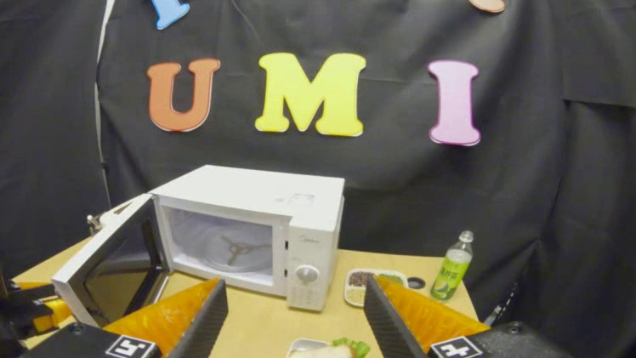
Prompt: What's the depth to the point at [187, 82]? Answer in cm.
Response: 87.1

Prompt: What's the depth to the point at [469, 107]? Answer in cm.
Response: 74.0

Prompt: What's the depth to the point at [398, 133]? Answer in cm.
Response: 81.0

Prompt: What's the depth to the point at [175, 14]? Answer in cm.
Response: 78.4

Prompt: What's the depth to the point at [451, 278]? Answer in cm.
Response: 50.4

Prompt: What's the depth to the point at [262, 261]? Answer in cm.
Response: 61.2

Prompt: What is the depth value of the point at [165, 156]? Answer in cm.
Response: 95.5

